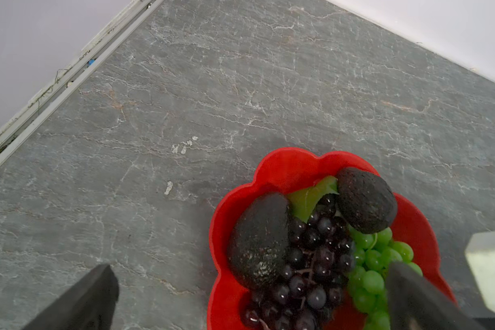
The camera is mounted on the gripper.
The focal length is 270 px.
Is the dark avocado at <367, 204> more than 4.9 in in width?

no

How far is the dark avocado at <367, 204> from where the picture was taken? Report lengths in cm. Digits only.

25.2

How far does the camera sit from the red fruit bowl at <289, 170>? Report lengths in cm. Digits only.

32.3

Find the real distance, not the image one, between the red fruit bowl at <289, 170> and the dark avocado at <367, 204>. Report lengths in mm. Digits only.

95

